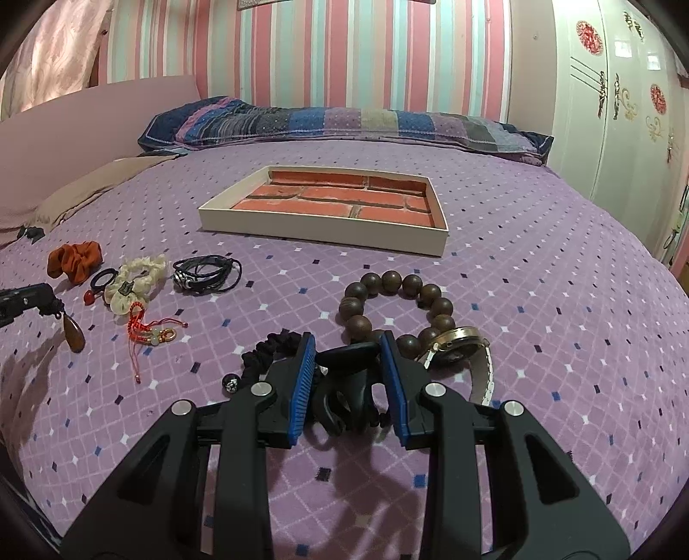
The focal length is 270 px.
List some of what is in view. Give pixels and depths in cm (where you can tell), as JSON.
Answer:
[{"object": "pillow", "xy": [345, 122], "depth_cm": 103.8}, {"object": "bead bracelet", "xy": [396, 303]}, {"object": "brick-lined tray", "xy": [327, 223], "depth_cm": 30.6}, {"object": "black cord bracelet", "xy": [207, 273]}, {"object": "red charm", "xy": [147, 330], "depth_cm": 18.1}, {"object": "watch", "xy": [461, 349], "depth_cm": 16.0}]

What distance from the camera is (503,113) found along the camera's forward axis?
1346 millimetres

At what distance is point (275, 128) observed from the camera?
3.494ft

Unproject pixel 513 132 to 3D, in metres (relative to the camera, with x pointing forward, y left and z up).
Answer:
(1.163, -0.990, 0.829)

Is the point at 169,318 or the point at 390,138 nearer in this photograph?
the point at 169,318

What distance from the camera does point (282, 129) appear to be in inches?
41.78

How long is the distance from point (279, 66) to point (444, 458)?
2035mm

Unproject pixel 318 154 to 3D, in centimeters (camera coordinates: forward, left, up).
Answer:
(74.8, 7.7, 36.1)

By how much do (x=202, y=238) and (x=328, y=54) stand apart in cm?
170.6

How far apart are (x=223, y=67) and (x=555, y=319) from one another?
225.2 cm

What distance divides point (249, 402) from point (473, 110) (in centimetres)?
196.2

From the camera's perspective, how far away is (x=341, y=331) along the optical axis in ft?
0.66

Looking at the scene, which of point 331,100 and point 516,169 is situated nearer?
point 516,169

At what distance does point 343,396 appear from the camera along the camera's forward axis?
11.4 centimetres

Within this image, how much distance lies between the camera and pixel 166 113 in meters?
1.13

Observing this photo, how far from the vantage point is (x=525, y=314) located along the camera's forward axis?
0.21 m

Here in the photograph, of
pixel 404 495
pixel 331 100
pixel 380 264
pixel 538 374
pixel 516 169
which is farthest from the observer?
pixel 331 100

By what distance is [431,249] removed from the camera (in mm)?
298
